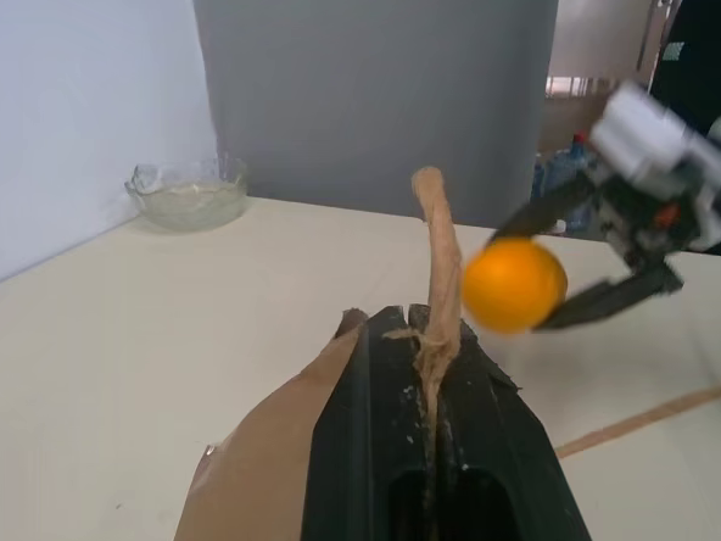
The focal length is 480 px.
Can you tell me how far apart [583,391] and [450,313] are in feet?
1.034

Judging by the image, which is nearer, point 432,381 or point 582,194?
point 432,381

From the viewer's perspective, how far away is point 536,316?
0.830 ft

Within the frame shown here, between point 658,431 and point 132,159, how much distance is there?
0.691 m

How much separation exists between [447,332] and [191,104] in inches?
31.23

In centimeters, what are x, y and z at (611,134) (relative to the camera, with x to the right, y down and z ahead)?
(11.3, -6.1, 21.4)

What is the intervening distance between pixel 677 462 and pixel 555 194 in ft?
0.603

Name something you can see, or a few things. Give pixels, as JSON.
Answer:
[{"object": "tan cord handle", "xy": [439, 244]}]

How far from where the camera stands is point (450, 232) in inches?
3.18

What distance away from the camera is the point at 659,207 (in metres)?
0.232

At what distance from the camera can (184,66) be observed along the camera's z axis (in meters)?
0.739

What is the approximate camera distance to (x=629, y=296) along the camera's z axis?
250 mm

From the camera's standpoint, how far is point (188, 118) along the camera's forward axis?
2.495 feet

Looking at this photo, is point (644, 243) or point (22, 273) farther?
point (22, 273)

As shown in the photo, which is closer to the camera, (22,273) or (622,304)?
(622,304)

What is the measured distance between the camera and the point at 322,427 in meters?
0.065

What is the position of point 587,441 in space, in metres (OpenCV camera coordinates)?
(0.147, 0.111, 0.304)

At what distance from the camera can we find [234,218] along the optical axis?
674 mm
